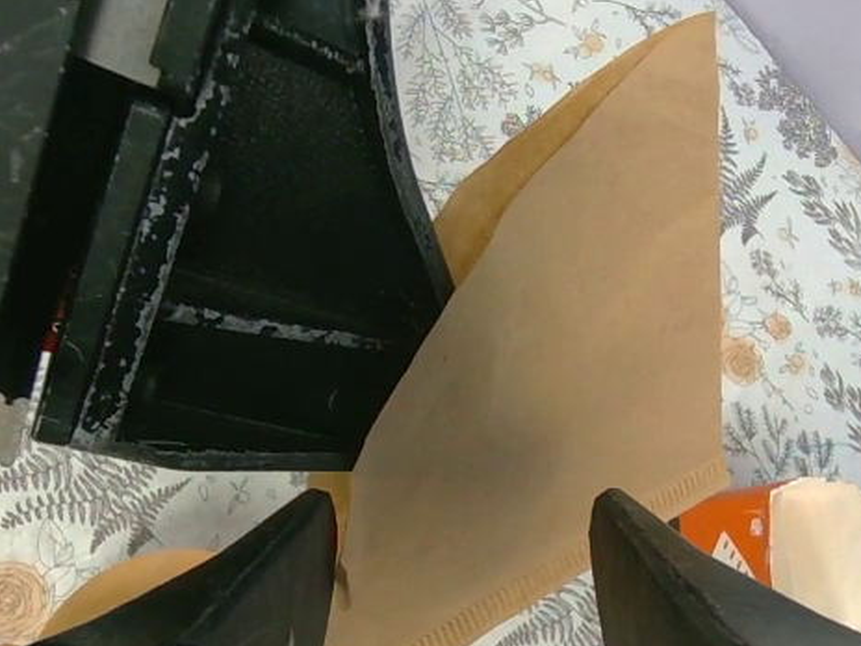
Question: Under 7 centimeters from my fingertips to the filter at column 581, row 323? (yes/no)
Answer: yes

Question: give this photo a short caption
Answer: brown paper filter on a floral cloth

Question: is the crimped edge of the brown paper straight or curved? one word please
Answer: straight

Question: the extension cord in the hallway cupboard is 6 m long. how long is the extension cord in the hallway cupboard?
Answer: 6 m

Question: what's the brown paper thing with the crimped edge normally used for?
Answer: brewing coffee

